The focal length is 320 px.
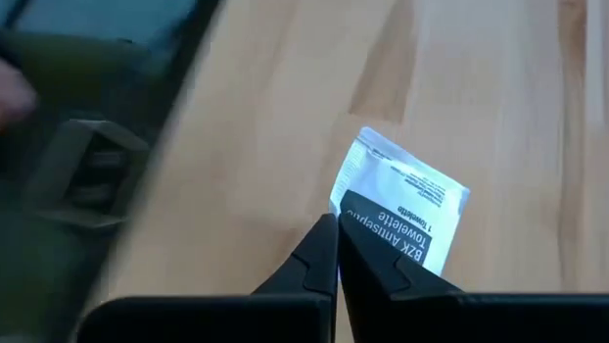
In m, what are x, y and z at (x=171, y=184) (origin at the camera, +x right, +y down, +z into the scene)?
(-0.072, 0.007, 0.173)

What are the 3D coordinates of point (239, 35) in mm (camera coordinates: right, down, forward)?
(-40, -84, 197)

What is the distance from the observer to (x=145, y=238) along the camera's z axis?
0.17 meters

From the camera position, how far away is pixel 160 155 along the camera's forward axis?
179 millimetres

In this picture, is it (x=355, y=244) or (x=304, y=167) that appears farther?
(x=304, y=167)

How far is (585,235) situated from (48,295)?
0.26 m

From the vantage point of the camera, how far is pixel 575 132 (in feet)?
0.51

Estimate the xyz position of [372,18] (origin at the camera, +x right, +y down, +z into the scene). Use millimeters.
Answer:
(41, -93, 190)

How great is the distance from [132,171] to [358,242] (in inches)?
5.62

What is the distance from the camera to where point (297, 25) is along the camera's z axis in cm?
19.4

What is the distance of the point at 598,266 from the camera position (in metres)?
0.14

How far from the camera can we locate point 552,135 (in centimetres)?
15.7

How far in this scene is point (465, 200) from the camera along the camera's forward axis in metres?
0.15

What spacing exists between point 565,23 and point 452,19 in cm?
6.1

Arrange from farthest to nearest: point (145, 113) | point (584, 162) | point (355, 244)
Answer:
point (145, 113)
point (584, 162)
point (355, 244)

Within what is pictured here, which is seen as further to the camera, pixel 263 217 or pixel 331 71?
pixel 331 71

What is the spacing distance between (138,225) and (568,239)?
0.21 m

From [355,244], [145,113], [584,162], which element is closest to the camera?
[355,244]

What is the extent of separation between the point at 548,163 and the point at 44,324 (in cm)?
26.0

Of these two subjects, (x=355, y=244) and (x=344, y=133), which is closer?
(x=355, y=244)

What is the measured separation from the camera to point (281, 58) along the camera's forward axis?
0.619ft

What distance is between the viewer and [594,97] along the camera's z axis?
160 mm

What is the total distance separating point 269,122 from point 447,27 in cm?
11.7
